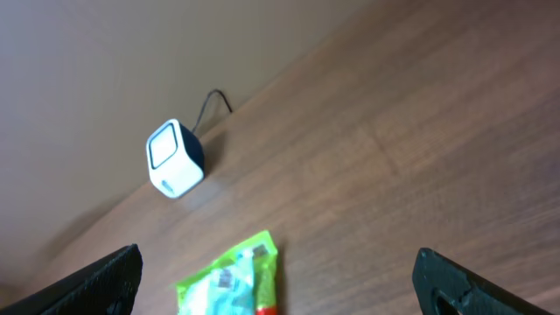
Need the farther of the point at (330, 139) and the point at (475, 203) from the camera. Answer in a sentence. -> Of the point at (330, 139) and the point at (475, 203), the one farther from the camera is the point at (330, 139).
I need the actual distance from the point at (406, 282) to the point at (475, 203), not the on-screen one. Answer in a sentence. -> The distance separating the point at (406, 282) and the point at (475, 203) is roughly 7.9cm.
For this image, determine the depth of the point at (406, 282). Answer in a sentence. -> Looking through the camera, the point at (406, 282) is about 20.9cm away.
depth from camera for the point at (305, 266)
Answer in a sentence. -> The range from the camera to the point at (305, 266) is 27.0cm.
